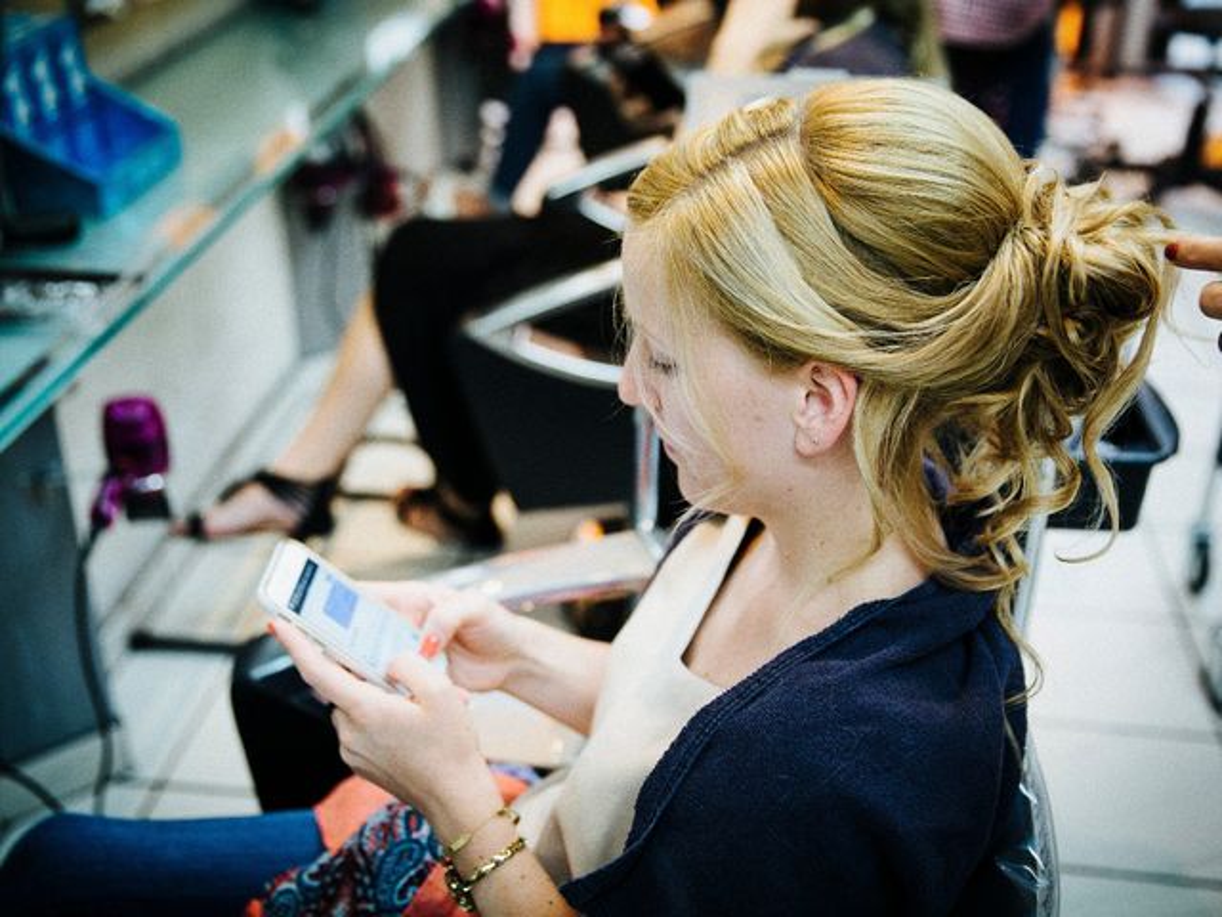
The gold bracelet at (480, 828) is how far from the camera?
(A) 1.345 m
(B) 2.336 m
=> A
